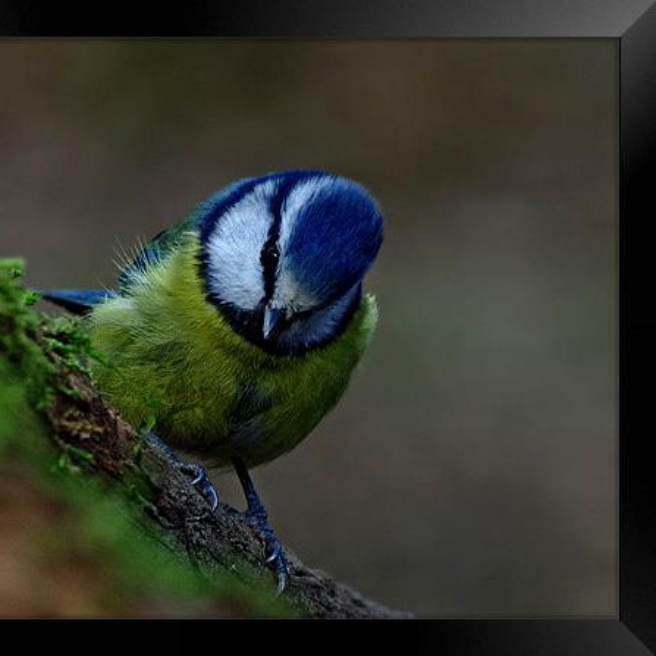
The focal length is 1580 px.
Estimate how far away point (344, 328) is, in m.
0.29
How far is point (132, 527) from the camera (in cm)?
23.1
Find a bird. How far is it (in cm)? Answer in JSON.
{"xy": [239, 326], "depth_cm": 28.0}
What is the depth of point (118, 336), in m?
0.29
